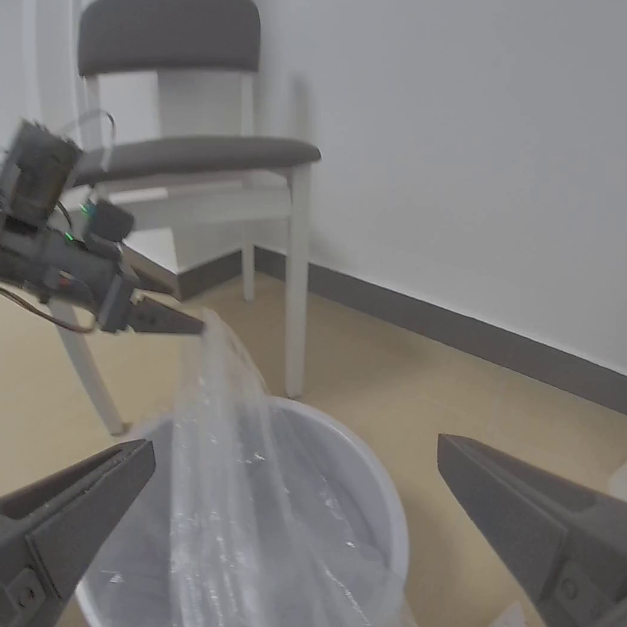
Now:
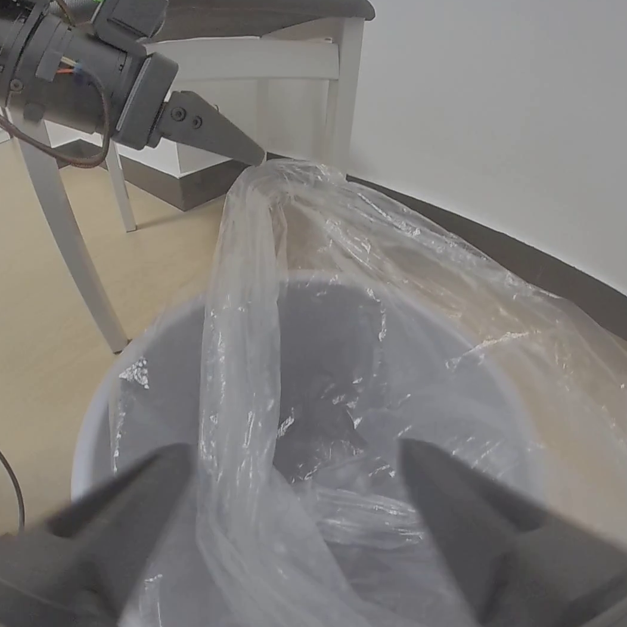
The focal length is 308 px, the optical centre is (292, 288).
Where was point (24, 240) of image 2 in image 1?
[35, 319]
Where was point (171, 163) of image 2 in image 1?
[170, 260]
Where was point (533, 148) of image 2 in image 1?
[491, 239]
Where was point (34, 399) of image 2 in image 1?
[41, 470]
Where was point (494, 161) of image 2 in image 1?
[456, 253]
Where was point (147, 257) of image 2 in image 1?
[145, 347]
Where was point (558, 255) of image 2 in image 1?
[525, 334]
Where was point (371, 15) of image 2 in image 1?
[317, 157]
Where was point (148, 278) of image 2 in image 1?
[145, 367]
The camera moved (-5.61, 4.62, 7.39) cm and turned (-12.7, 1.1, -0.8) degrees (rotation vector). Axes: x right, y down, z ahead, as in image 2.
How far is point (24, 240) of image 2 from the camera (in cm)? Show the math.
Same point in image 1: (35, 319)
Lens distortion: too large to triangulate
Depth ~ 66.1 cm
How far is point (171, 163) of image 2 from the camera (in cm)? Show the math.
Same point in image 1: (170, 260)
Lens distortion: too large to triangulate
Depth ~ 70.6 cm
